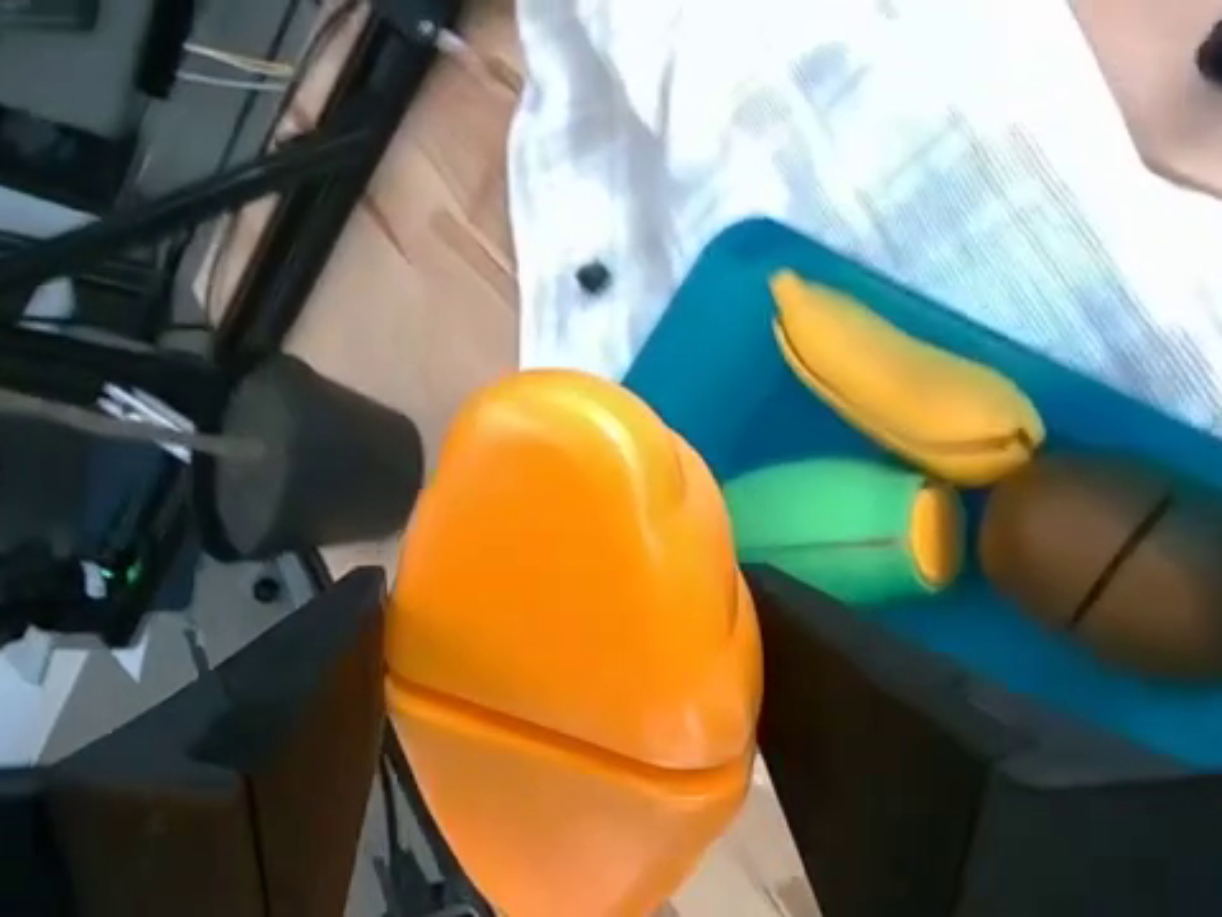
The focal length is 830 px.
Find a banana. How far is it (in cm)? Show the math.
Position in the image: (927, 403)
Endpoints: (775, 327), (1029, 456)
Span in pixels = sqrt((1029 - 775)^2 + (456 - 327)^2) = 285 px
Physical span: about 8.9 cm
Depth = focal length * physical span / span in pixels = 830 * 8.9 / 285 = 25.9 cm
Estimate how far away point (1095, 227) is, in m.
0.24
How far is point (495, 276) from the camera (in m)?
0.47
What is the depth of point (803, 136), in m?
0.31
